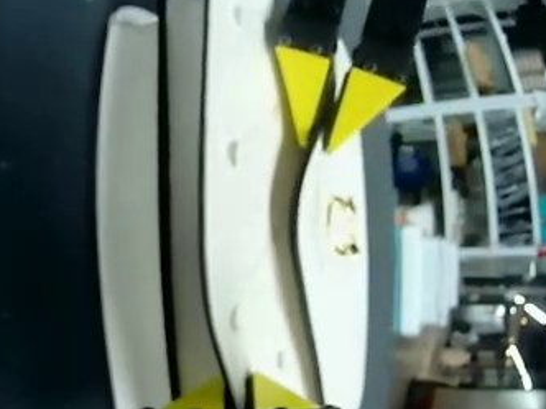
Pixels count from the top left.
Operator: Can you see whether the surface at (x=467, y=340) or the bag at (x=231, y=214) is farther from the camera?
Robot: the surface at (x=467, y=340)
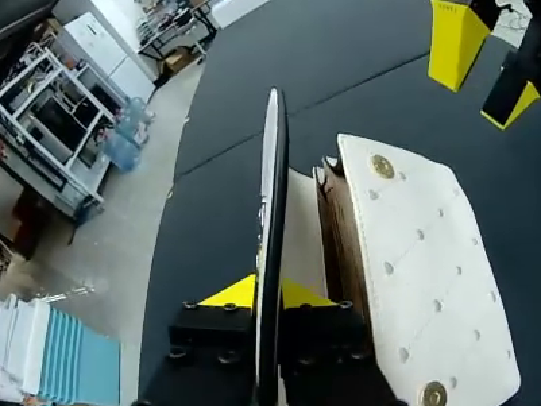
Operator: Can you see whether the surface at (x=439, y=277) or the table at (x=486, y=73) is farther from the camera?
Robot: the table at (x=486, y=73)
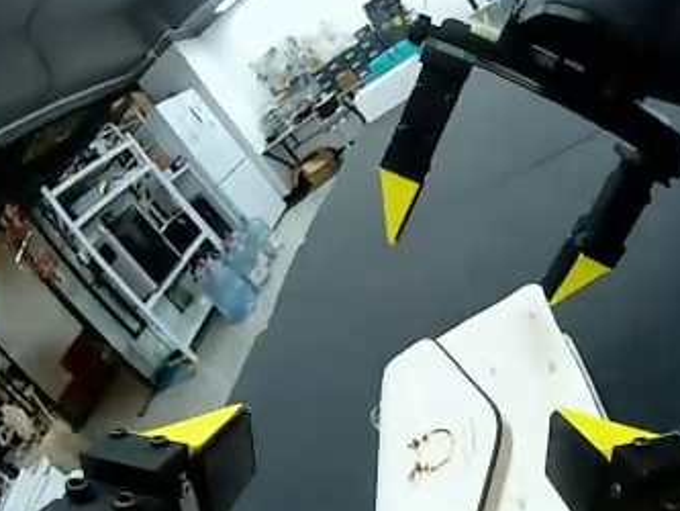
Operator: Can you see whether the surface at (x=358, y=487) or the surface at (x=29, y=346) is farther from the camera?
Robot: the surface at (x=29, y=346)
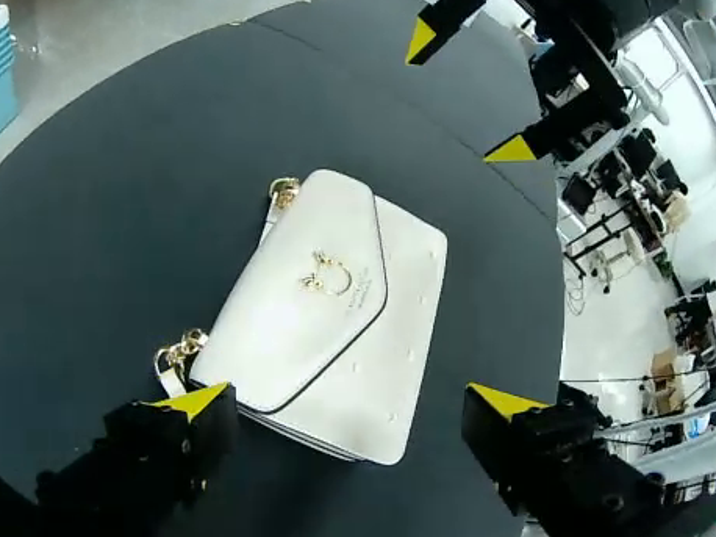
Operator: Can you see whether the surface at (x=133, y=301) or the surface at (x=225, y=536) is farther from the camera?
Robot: the surface at (x=133, y=301)
